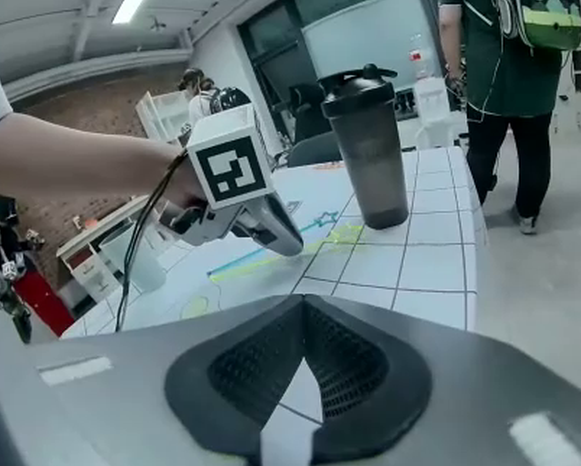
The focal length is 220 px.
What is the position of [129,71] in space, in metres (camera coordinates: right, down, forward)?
(-2.242, -2.009, 2.054)

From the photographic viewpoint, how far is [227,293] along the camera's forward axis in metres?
0.315

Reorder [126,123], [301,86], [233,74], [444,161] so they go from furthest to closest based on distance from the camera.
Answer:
1. [233,74]
2. [126,123]
3. [301,86]
4. [444,161]

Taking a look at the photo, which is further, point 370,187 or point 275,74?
point 275,74

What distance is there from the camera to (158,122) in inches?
87.90

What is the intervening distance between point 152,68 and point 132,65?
391mm

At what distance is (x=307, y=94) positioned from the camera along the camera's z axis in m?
1.605

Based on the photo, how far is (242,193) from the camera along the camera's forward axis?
0.644ft

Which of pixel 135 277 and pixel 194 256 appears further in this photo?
pixel 194 256

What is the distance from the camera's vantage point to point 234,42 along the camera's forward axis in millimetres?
2262

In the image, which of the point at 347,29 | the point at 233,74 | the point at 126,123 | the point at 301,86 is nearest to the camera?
the point at 301,86

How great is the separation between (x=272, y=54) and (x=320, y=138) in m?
2.389

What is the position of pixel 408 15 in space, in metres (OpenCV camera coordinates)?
(1.338, -2.392, 1.479)

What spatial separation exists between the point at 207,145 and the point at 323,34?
3.069 m

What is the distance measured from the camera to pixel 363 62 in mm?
2071

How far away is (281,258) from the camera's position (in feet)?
1.098

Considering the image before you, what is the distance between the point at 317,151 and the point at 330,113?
3.163 feet

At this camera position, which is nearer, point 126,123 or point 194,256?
point 194,256

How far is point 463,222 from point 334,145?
0.977 m

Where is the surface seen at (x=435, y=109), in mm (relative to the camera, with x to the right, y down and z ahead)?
(1394, -1120, 1590)

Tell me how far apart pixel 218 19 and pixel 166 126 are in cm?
166.2

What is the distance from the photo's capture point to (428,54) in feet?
4.452

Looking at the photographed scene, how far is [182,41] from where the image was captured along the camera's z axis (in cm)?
225.8
